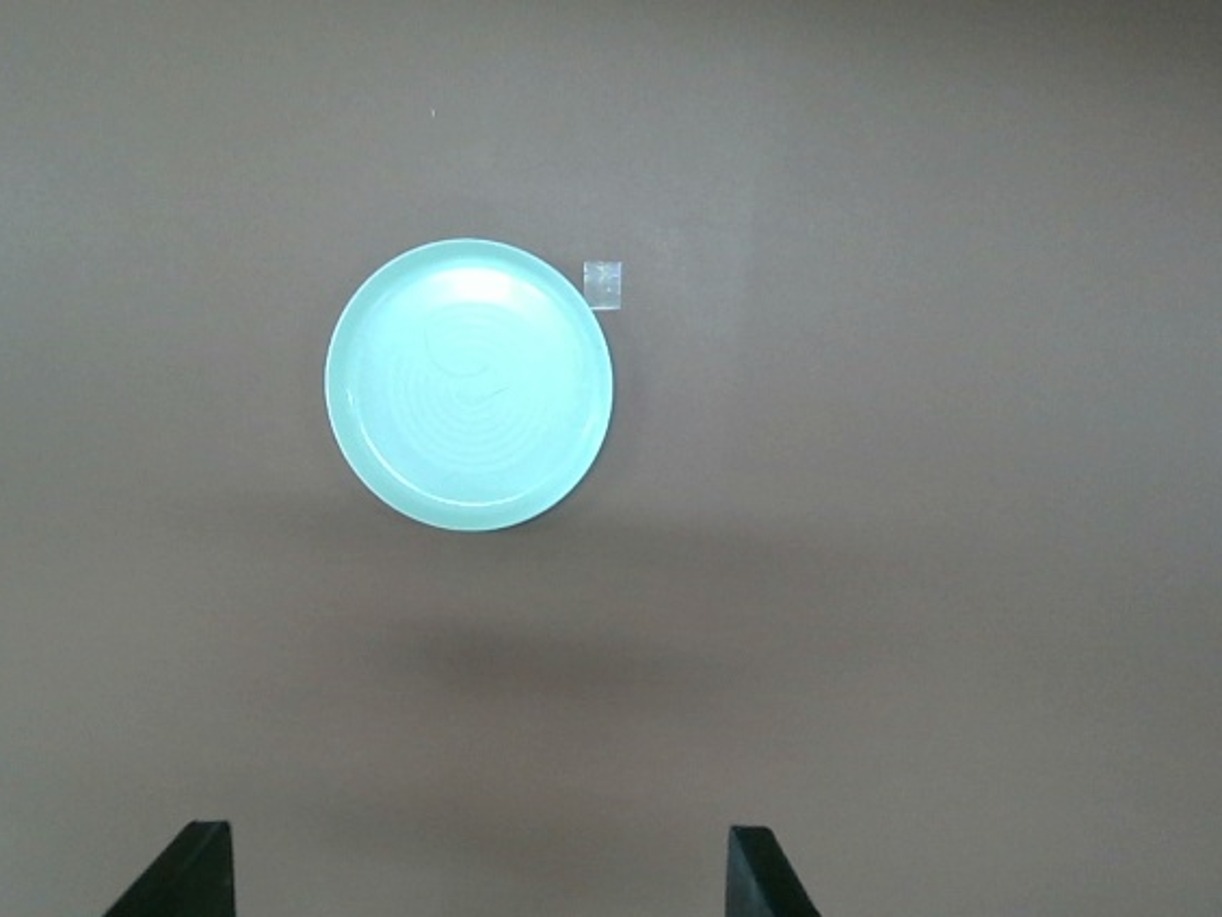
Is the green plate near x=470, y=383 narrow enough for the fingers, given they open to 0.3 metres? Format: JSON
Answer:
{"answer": true}
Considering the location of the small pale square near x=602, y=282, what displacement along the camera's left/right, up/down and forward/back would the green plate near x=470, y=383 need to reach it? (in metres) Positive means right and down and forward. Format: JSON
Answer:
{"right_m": 0.085, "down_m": -0.063, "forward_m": -0.013}
